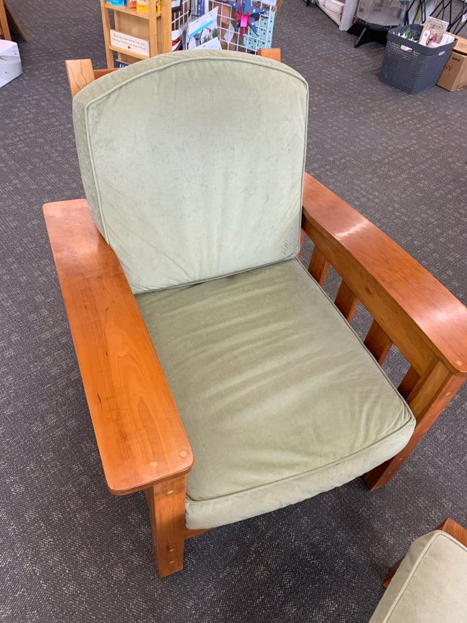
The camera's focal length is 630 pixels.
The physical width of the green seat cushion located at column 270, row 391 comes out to 2 ft.
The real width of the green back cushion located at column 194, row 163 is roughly 2 ft.
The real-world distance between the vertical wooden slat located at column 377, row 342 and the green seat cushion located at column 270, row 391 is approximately 1 ft.
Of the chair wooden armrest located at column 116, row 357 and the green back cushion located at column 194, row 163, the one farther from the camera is the green back cushion.
